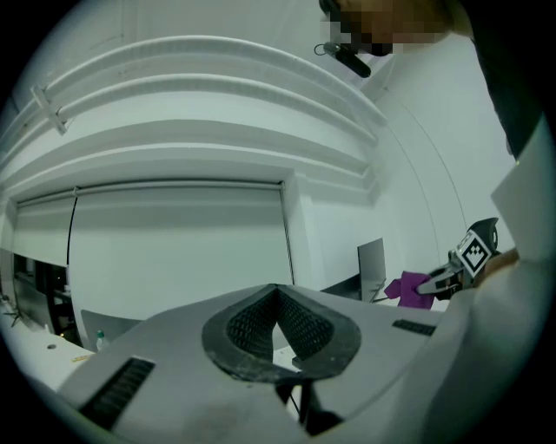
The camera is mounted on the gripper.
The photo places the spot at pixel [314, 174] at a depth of 994 millimetres.
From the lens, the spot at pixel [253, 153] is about 787 millimetres away.
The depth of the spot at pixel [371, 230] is 1144 millimetres.
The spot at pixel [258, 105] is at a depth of 809 millimetres.
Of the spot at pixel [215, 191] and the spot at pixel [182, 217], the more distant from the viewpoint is the spot at pixel [215, 191].
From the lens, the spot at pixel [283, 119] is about 862 millimetres away.
